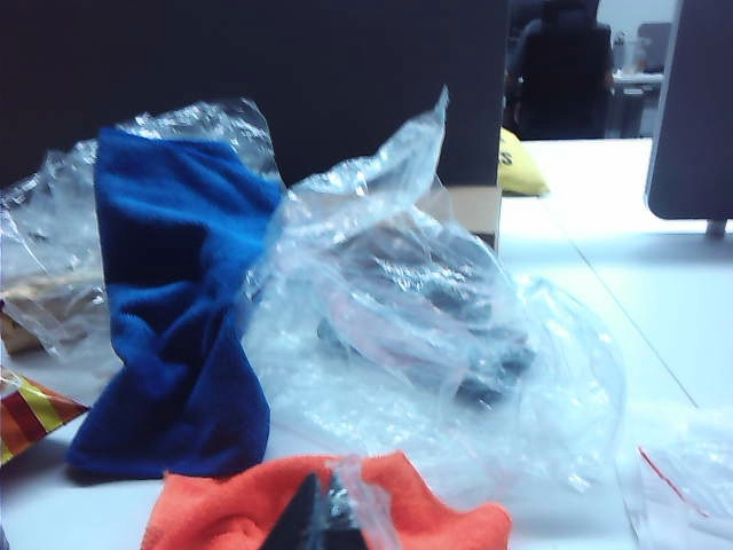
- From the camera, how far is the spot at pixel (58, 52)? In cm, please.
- about 66 cm
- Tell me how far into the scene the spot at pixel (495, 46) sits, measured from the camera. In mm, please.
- about 645 mm
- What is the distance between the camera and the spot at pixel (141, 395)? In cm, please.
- about 34 cm
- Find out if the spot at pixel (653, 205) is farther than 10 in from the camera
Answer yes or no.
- yes
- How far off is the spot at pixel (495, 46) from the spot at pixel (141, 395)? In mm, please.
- about 559 mm
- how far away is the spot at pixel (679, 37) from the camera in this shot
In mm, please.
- about 603 mm
